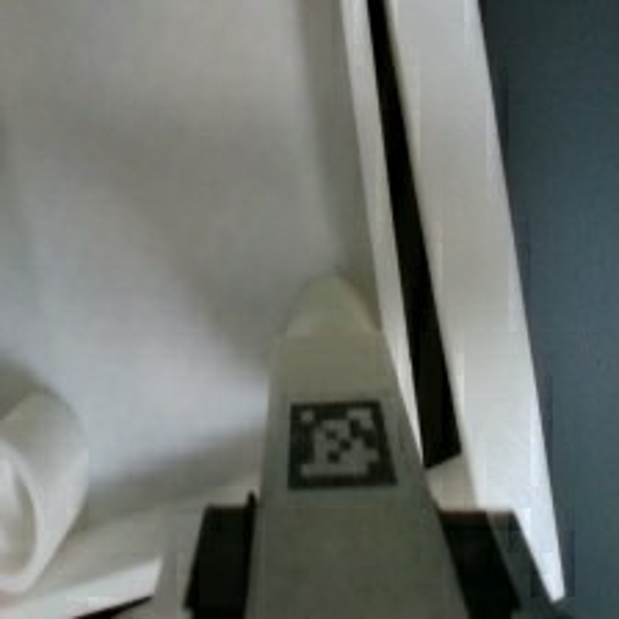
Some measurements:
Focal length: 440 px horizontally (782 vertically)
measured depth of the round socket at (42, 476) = 14.9 cm
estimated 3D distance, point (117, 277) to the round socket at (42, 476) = 4.5 cm
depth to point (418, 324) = 14.4 cm
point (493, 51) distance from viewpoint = 13.7 cm
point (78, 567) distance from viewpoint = 15.8 cm
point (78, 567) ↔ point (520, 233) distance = 16.7 cm
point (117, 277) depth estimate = 15.7 cm
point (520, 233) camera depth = 14.3 cm
